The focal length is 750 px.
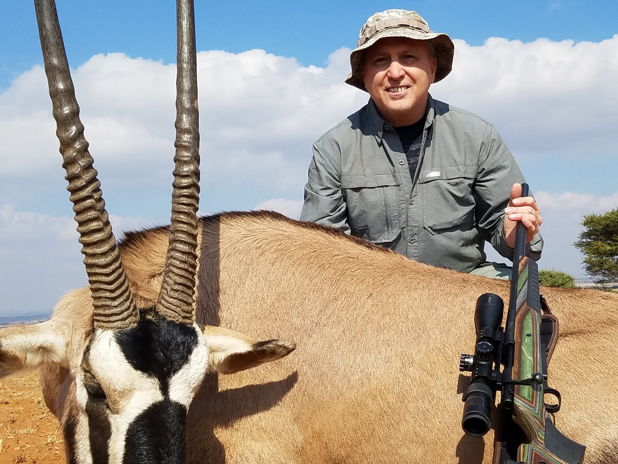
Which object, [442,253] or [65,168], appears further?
[442,253]

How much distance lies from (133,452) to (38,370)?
139 cm

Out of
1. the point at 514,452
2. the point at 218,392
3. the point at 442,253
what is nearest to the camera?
the point at 514,452

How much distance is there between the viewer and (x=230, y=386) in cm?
401

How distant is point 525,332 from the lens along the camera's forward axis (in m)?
3.48

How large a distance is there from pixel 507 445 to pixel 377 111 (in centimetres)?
318

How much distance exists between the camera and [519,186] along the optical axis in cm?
445

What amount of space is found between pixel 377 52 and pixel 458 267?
177 cm

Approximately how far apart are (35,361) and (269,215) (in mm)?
1618

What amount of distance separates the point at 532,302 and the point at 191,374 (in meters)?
1.64

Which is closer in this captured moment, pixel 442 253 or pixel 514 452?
pixel 514 452

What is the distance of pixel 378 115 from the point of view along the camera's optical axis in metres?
5.93

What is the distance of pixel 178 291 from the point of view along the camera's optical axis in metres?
3.66

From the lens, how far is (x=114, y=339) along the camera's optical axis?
341 cm

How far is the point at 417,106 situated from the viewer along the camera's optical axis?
5723mm

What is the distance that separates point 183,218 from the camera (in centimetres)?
383

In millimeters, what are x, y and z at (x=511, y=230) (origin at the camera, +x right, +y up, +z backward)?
(1229, 7, -4465)

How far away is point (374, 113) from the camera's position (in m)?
5.94

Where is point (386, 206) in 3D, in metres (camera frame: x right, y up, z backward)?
(0.59, 0.20, -5.67)

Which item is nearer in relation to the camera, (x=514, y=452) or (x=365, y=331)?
(x=514, y=452)

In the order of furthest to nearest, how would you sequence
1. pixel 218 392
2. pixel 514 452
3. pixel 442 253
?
pixel 442 253 > pixel 218 392 > pixel 514 452

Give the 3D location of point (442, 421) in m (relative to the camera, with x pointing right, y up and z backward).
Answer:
(0.68, -0.95, -3.76)

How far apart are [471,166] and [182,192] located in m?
2.60
